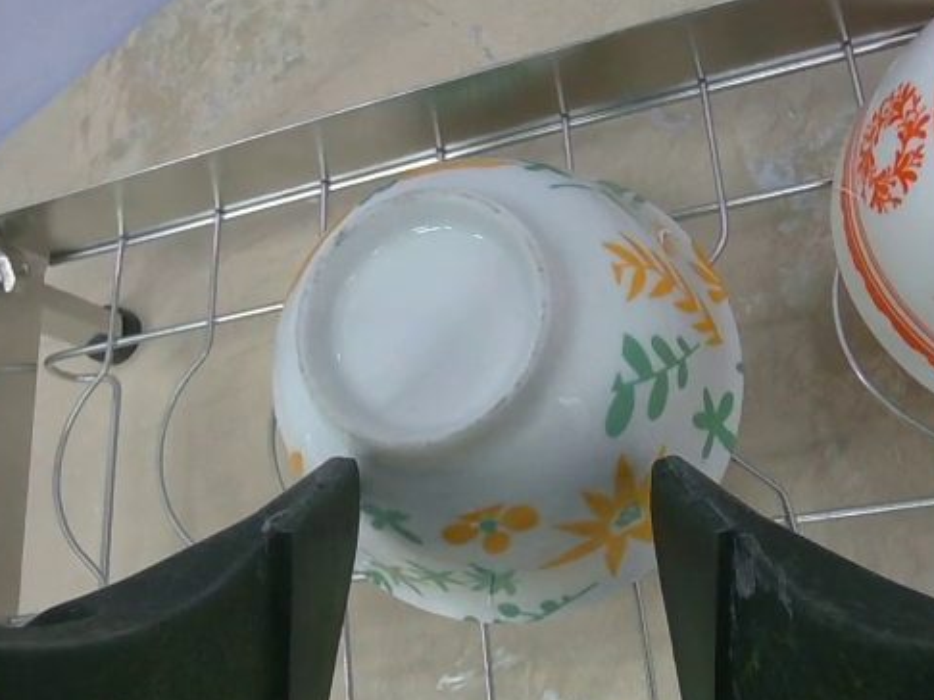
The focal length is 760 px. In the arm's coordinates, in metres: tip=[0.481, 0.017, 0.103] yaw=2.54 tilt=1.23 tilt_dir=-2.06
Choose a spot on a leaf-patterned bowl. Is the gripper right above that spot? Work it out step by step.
Leaf-patterned bowl: at (504, 335)
Going straight down, the gripper lands at: (504, 474)
Error right in the picture ≈ 0.006 m
Error up in the picture ≈ 0.022 m
Picture right, in the arm's axes = (cos(yaw), sin(yaw)) = (cos(2.54), sin(2.54)) = (-0.824, 0.566)
Picture up, in the arm's axes = (-sin(yaw), cos(yaw)) = (-0.566, -0.824)
Move = error right · picture right + error up · picture up = 0.006 · (-0.824, 0.566) + 0.022 · (-0.566, -0.824) = (-0.017, -0.015) m
Goal = tip + move = (0.481, 0.017) + (-0.017, -0.015) = (0.464, 0.002) m
Length of the move = √((-0.017)² + (-0.015)²) = 0.023 m
Lined up (within 0.02 m)? 0.023 ≥ 0.02, so no
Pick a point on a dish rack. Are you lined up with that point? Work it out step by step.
Dish rack: at (748, 164)
Going straight down, the gripper lands at: (504, 474)
Error right in the picture ≈ 0.057 m
Error up in the picture ≈ 0.117 m
Picture right, in the arm's axes = (cos(yaw), sin(yaw)) = (cos(2.54), sin(2.54)) = (-0.824, 0.566)
Picture up, in the arm's axes = (-sin(yaw), cos(yaw)) = (-0.566, -0.824)
Move = error right · picture right + error up · picture up = 0.057 · (-0.824, 0.566) + 0.117 · (-0.566, -0.824) = (-0.113, -0.064) m
Goal = tip + move = (0.481, 0.017) + (-0.113, -0.064) = (0.368, -0.047) m
Length of the move = √((-0.113)² + (-0.064)²) = 0.130 m
Lined up (within 0.02 m)? 0.130 ≥ 0.02, so no
